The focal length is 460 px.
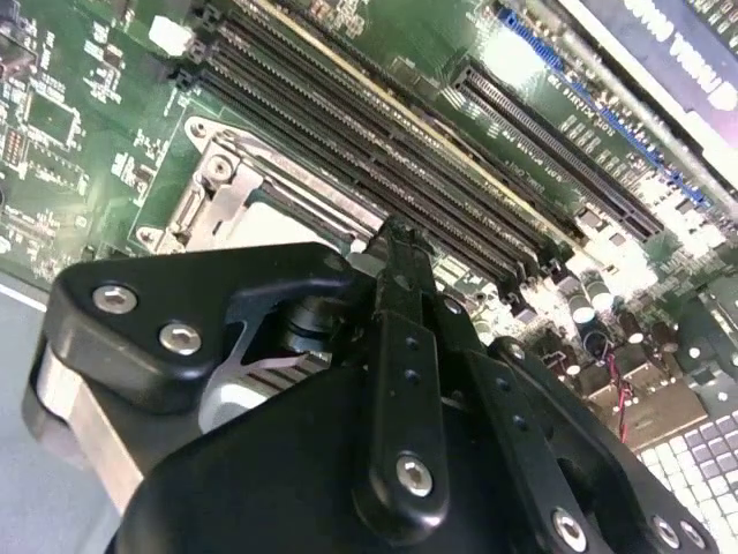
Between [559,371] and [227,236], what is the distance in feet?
0.50

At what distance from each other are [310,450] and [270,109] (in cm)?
11.6

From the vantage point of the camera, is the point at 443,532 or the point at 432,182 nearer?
the point at 443,532

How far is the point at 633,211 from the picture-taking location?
151 millimetres

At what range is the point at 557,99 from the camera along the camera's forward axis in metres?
0.14

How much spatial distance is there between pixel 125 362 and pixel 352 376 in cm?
3.8

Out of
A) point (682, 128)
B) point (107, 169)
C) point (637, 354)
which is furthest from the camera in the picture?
point (637, 354)

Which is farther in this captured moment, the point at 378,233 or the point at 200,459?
the point at 378,233

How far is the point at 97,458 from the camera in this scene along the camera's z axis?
0.07 metres

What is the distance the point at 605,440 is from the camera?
0.10 metres

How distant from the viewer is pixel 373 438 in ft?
0.22

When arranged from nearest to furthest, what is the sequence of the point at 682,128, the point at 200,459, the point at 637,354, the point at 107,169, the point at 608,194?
the point at 200,459 < the point at 682,128 < the point at 608,194 < the point at 107,169 < the point at 637,354

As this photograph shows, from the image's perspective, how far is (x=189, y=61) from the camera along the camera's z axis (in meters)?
0.13

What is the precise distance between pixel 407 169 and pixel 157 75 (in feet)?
0.27

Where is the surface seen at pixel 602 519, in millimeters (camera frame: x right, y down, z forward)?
(44, 45, 84)

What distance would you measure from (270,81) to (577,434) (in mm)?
129

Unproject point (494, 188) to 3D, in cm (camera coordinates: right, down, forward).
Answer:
(4.5, -3.0, 16.0)

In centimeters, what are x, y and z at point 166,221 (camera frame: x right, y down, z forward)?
(-8.0, -2.1, 18.2)

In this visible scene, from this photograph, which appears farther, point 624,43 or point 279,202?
point 279,202

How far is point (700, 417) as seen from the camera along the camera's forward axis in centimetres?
17.4

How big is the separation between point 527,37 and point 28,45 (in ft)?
0.51

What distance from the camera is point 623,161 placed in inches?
5.93

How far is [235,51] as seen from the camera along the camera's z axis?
0.14m
